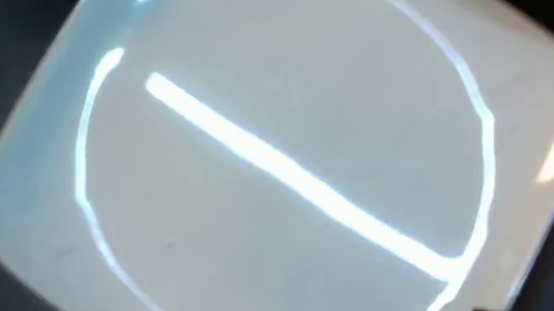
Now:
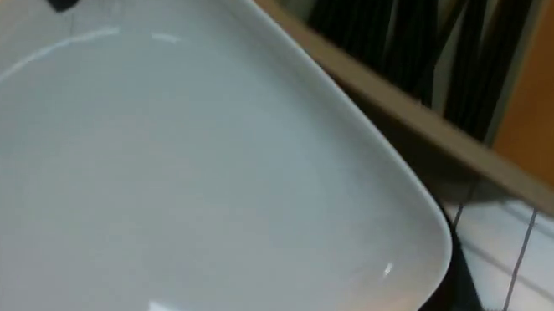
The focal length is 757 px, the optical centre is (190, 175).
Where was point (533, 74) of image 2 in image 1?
out of view
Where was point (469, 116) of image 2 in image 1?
out of view
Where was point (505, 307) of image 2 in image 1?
out of view
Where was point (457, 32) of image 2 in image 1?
out of view
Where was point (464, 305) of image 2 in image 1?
out of view
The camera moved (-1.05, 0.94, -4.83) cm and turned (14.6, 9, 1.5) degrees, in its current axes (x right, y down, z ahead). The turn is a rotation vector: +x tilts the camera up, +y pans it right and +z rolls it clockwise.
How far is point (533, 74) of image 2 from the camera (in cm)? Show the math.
In image 1: out of view, so can't triangulate
Depth ~ 53.0 cm
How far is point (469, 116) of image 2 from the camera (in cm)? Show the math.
In image 1: out of view, so can't triangulate
Depth ~ 50.8 cm
